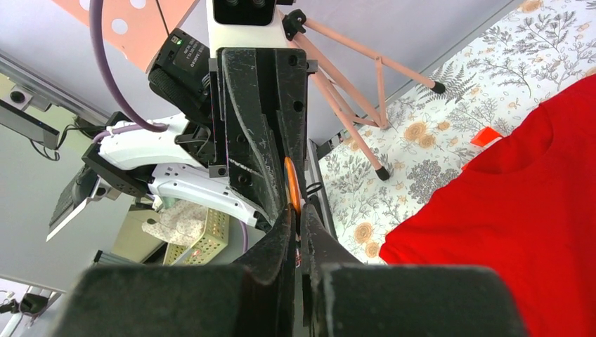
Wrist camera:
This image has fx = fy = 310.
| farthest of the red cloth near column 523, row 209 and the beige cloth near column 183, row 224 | the beige cloth |
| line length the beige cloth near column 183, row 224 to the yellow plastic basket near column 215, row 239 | 5.5 inches |
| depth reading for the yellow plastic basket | 33.0 inches |
